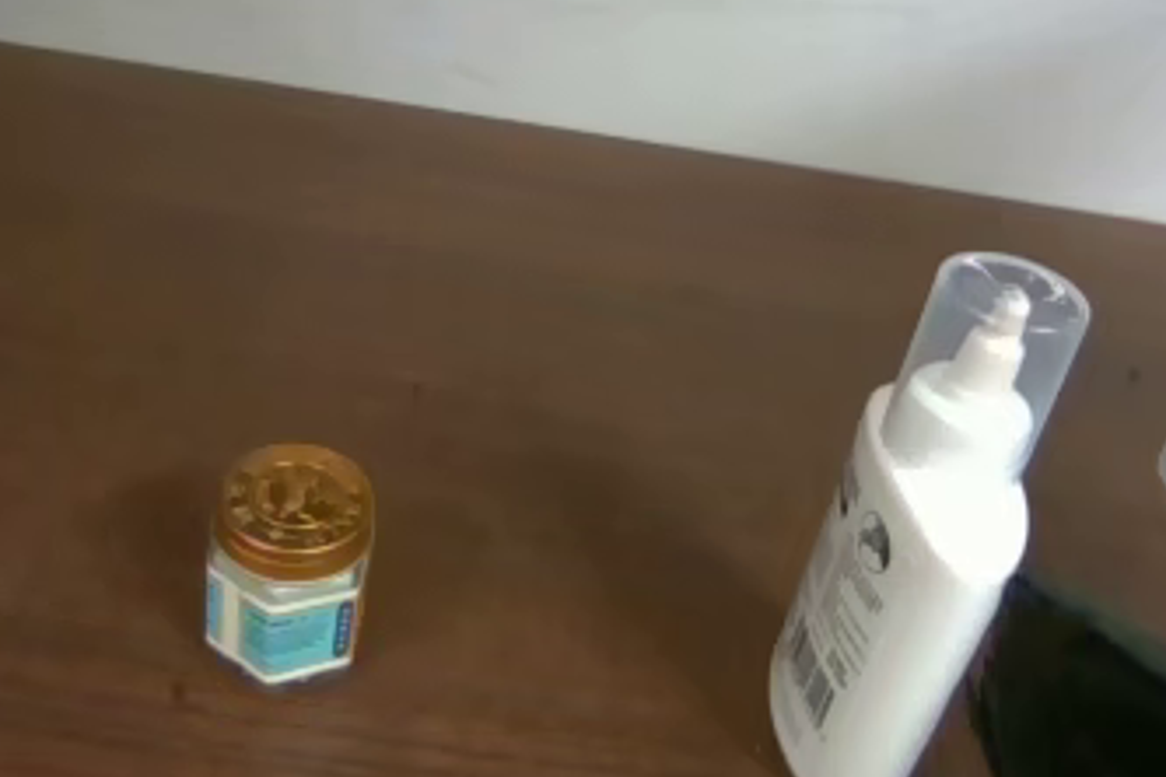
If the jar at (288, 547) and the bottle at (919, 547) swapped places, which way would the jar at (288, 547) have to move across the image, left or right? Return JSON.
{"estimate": "right"}
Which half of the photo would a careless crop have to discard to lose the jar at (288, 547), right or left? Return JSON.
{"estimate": "left"}
